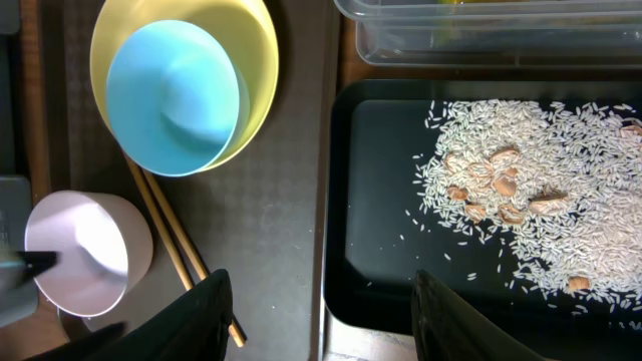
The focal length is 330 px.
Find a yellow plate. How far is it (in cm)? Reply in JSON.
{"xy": [235, 19], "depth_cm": 28.0}
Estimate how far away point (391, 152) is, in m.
0.27
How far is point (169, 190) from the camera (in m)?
0.32
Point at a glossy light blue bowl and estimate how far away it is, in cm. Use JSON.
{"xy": [173, 83], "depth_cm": 30.0}
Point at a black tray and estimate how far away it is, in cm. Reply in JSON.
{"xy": [379, 133], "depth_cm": 26.7}
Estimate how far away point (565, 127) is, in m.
0.23
